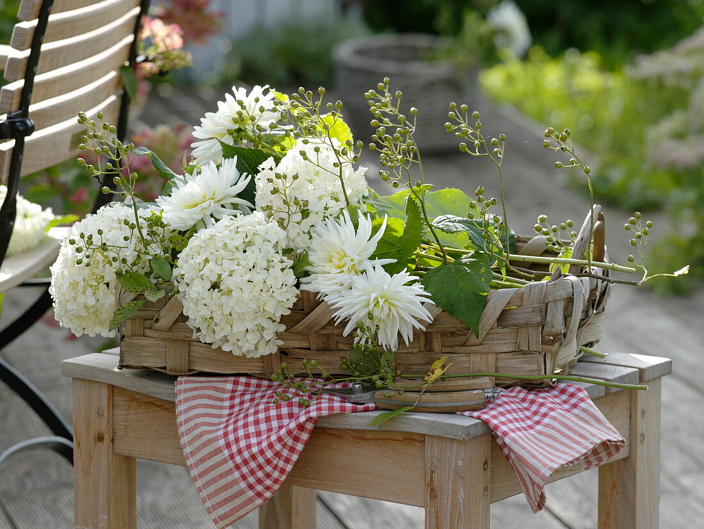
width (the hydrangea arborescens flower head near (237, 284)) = 0.129 metres
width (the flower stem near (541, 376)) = 0.004 metres
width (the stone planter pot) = 0.442 metres
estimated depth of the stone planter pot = 3.523 metres
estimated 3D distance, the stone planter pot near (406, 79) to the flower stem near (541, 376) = 2.430 metres
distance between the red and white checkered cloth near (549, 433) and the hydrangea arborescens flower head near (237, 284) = 0.322 metres
